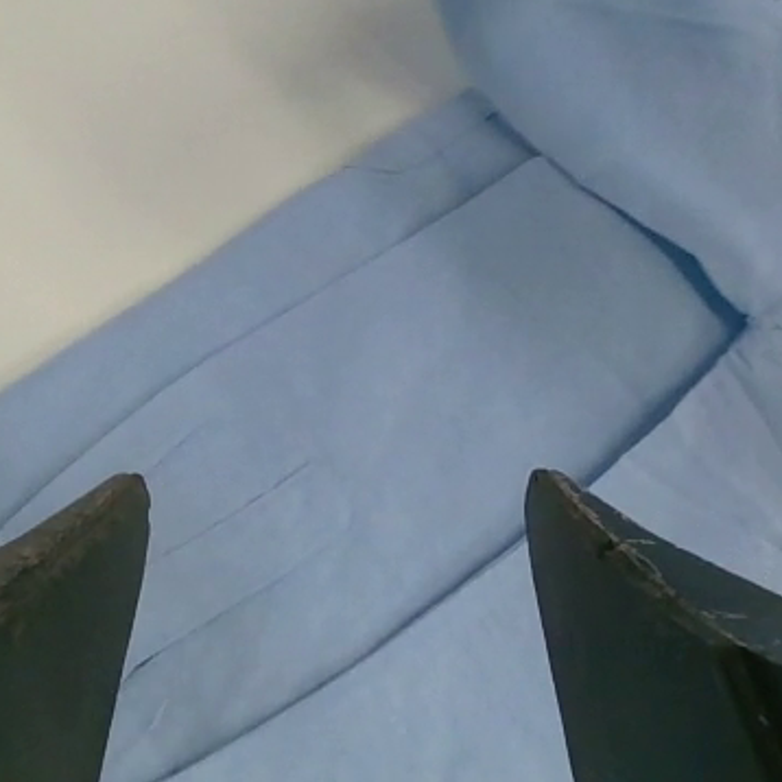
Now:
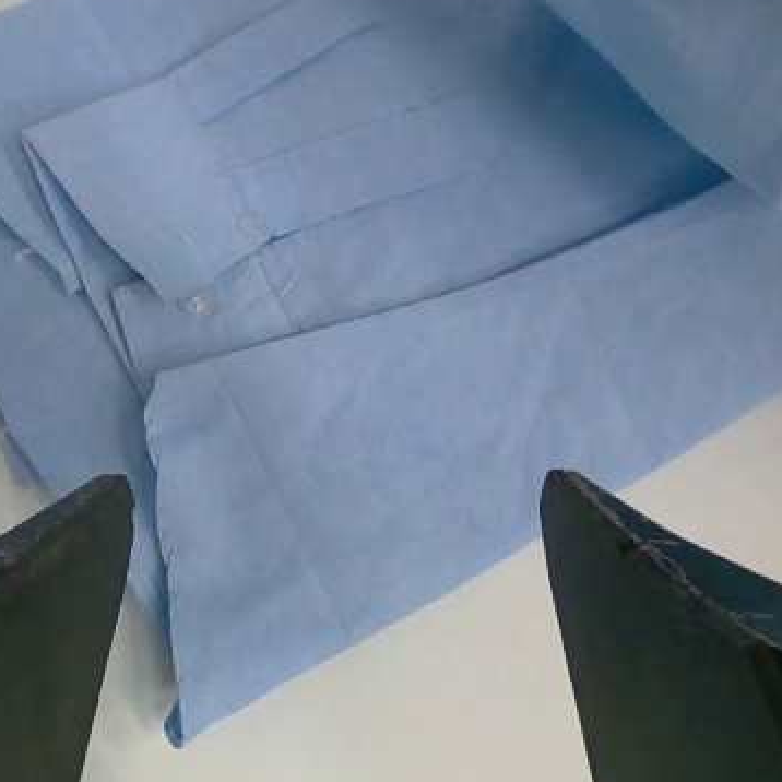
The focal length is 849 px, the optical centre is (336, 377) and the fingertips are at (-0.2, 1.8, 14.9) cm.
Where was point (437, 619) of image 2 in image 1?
out of view
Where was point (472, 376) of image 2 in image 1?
[366, 769]
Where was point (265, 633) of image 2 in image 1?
out of view
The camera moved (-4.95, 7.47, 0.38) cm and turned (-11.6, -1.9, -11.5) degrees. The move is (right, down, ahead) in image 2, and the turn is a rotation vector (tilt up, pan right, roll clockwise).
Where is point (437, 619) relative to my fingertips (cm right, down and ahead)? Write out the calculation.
Same point in image 1: out of view, so can't triangulate
Depth by eye ≈ 30.4 cm
Right of the camera = (x - centre x) × depth / focal length = (437 - 336) × 30.4 / 849 = 3.6 cm
Down from the camera = (y - centre y) × depth / focal length = (619 - 377) × 30.4 / 849 = 8.7 cm
From the fingertips = (right, down, depth) - fingertips = (3.6, 8.7, 30.4) - (-0.2, 1.8, 14.9) = (3.8, 6.9, 15.5) cm
Between the fingers? no
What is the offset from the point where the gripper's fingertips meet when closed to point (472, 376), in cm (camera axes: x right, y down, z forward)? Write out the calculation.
Same point in image 1: (366, 769)
Lens distortion: small
With the camera's turn undone = (366, 769) rotated by (11.6, 1.9, 11.5) degrees = (334, 578)
Disparity in y = 578 - 376 = 202 px
Pixels from centre = 578 - 377 = 201 px
Depth = (focal length × move down - pixels from centre × move ahead) / disparity = (849 × 7.47 - 201 × 0.38) / 202 = (6342.03 - 76.38) / 202 = 6265.65 / 202 = 31.0 cm
Right of the camera = (x - centre x) × depth / focal length = (472 - 336) × 31.0 / 849 = 5.0 cm
Down from the camera = (y - centre y) × depth / focal length = (376 - 377) × 31.0 / 849 = 0.0 cm
From the fingertips = (right, down, depth) - fingertips = (5.0, 0.0, 31.0) - (-0.2, 1.8, 14.9) = (5.2, -1.8, 16.1) cm
Between the fingers? no
